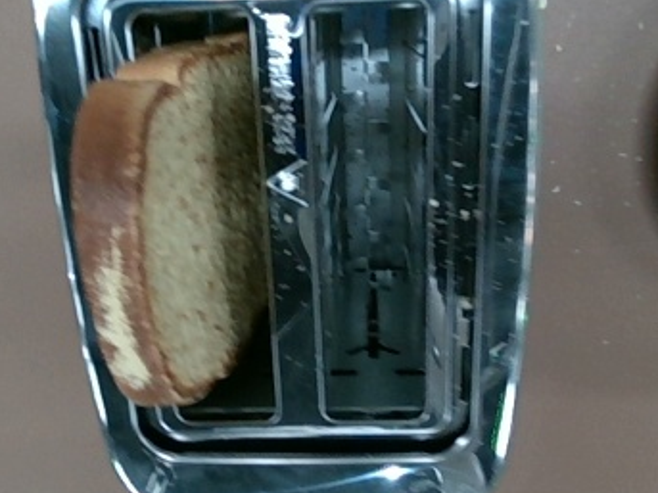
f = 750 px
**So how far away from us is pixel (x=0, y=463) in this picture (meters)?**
0.486 m.

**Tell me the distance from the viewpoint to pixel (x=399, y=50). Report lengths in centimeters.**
23.2 cm.

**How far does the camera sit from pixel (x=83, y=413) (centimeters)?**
47.2 cm.

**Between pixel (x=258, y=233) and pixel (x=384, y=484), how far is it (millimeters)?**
103 mm.

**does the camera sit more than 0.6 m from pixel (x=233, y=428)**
No.

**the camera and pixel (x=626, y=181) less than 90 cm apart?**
Yes.

